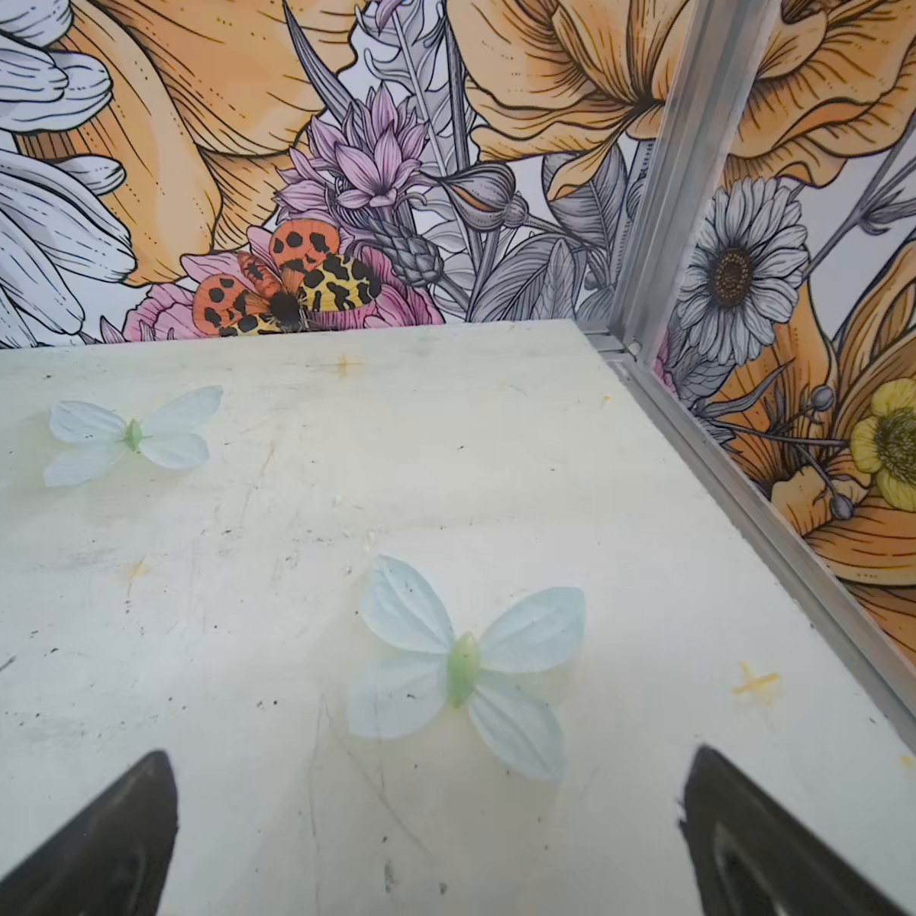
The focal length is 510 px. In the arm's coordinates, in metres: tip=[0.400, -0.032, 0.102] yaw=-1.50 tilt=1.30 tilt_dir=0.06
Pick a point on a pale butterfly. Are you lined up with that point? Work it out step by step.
Pale butterfly: at (446, 669)
Spot straight below the gripper: (416, 905)
Offset right in the picture ≈ 0.011 m
Offset up in the picture ≈ 0.074 m
Picture right, in the arm's axes = (cos(yaw), sin(yaw)) = (cos(-1.50), sin(-1.50)) = (0.071, -0.997)
Picture up, in the arm's axes = (-sin(yaw), cos(yaw)) = (0.997, 0.071)
Move = offset right × picture right + offset up × picture up = 0.011 × (0.071, -0.997) + 0.074 × (0.997, 0.071) = (0.075, -0.006) m
New position = tip + move = (0.400, -0.032) + (0.075, -0.006) = (0.475, -0.038) m
Distance to move = √(0.075² + (-0.006)²) = 0.075 m
Lined up (within 0.02 m)? 0.075 ≥ 0.02, so no
